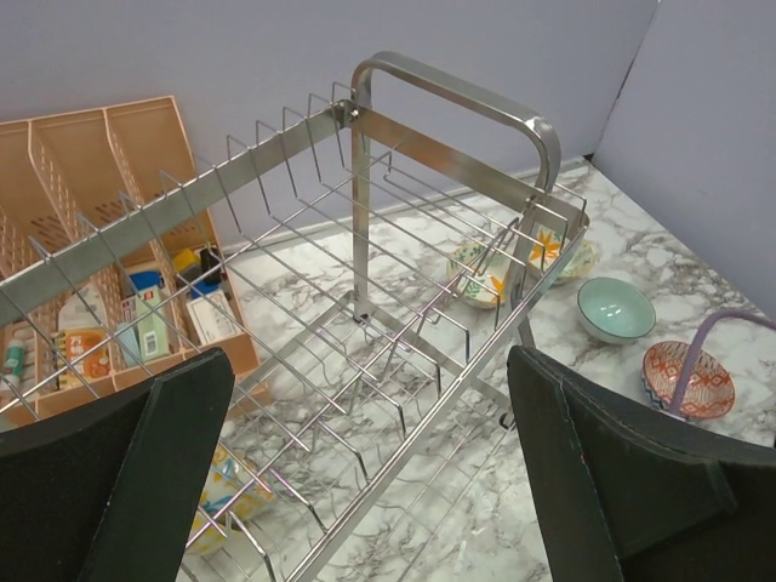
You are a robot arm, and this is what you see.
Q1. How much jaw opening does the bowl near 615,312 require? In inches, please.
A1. 4.3 inches

